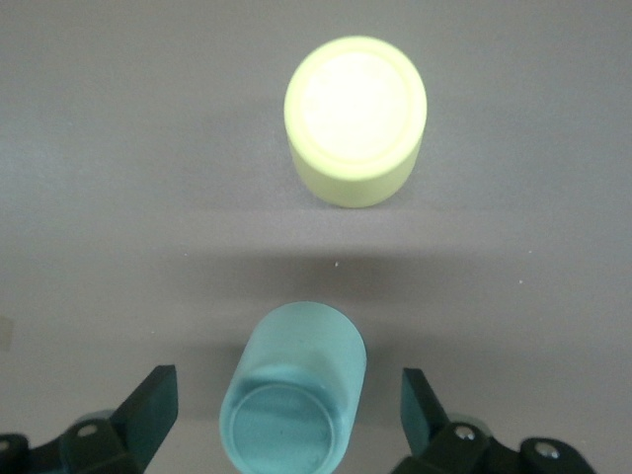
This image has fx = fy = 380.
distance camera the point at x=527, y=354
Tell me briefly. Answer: Around 0.230m.
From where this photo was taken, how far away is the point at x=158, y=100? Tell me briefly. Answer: Looks like 0.240m.
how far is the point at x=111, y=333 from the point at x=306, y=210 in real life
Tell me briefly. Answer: About 0.154m, straight-line.
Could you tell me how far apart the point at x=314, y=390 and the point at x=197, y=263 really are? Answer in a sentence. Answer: I'd say 0.126m.
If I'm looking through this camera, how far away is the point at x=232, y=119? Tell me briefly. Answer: Looks like 0.237m.
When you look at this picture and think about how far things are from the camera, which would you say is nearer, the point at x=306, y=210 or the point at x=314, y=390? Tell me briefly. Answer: the point at x=314, y=390
